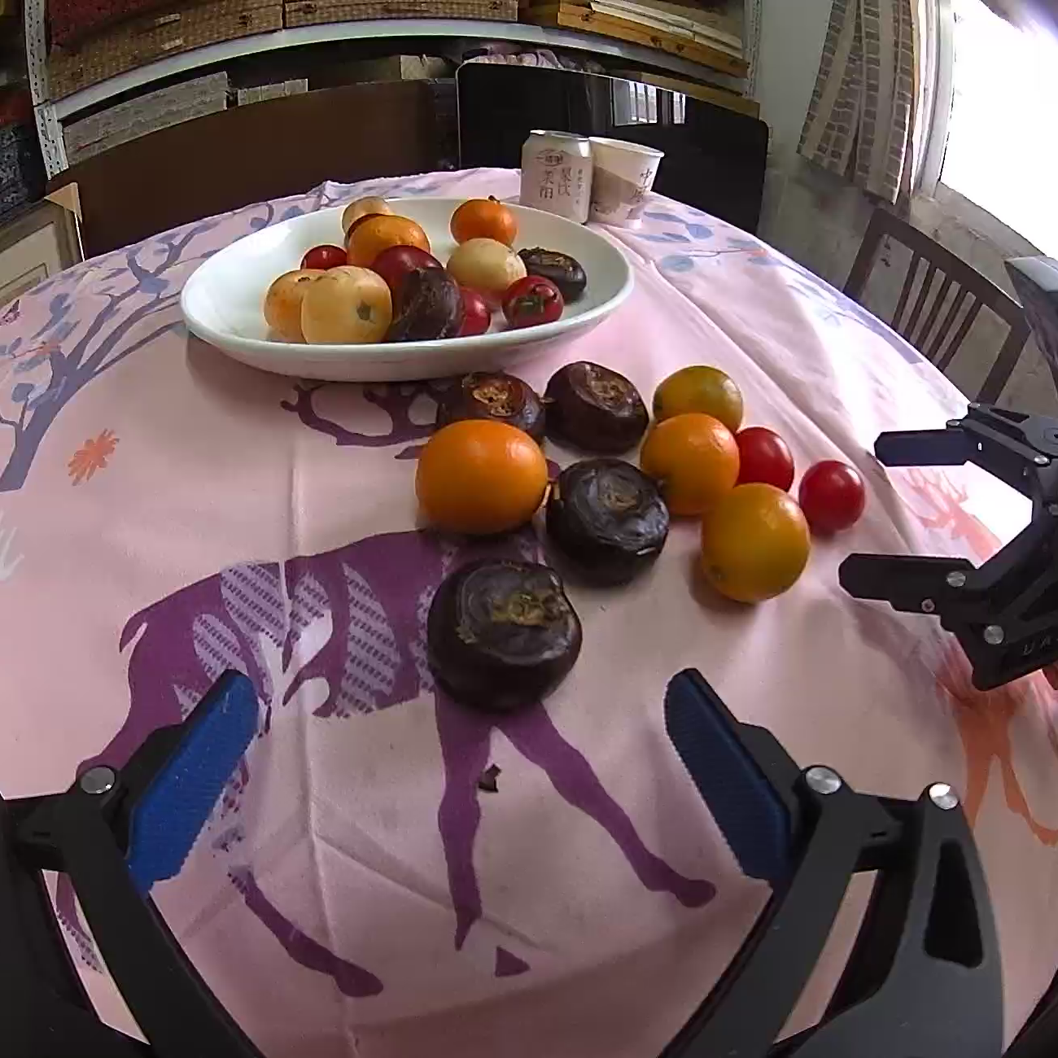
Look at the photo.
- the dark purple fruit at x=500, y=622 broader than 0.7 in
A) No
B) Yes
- B
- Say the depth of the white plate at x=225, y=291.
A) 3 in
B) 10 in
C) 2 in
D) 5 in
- B
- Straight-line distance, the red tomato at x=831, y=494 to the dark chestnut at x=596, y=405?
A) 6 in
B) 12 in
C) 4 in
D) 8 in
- C
